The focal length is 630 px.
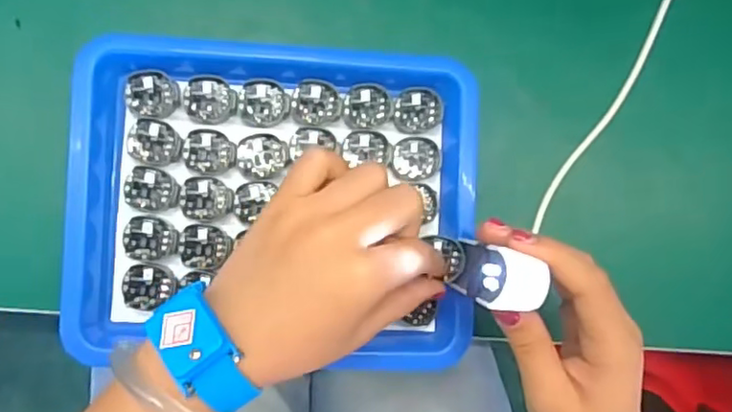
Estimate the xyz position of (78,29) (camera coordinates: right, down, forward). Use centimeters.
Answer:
(-16.4, -10.1, 35.7)

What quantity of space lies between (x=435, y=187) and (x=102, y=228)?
19.0cm

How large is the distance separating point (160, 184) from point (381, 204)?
136 millimetres

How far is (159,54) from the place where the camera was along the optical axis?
1.158 ft

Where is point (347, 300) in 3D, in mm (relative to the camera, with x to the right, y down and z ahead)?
(-8, 39, 261)

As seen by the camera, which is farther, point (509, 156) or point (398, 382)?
point (398, 382)

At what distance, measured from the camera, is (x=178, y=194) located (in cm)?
34.6

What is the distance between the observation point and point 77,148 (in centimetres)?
32.7

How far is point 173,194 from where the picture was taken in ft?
1.135

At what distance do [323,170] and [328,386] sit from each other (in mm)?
274

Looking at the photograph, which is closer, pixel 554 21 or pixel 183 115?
pixel 183 115

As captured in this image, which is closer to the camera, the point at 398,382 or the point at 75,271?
the point at 75,271

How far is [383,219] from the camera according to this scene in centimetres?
28.0

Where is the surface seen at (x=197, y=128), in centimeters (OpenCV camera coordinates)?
(-9.4, -4.3, 34.8)

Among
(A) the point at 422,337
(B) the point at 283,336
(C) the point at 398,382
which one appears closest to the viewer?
(B) the point at 283,336

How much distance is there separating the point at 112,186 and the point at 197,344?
13.9 cm

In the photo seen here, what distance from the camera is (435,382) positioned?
47.1 cm

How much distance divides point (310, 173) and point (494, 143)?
0.460 feet

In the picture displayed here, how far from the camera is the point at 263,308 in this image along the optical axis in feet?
0.867

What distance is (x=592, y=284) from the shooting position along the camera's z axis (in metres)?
0.277

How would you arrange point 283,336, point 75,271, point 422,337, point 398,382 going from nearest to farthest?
1. point 283,336
2. point 75,271
3. point 422,337
4. point 398,382

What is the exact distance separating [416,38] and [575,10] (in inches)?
3.95

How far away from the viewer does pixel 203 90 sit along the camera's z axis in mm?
349
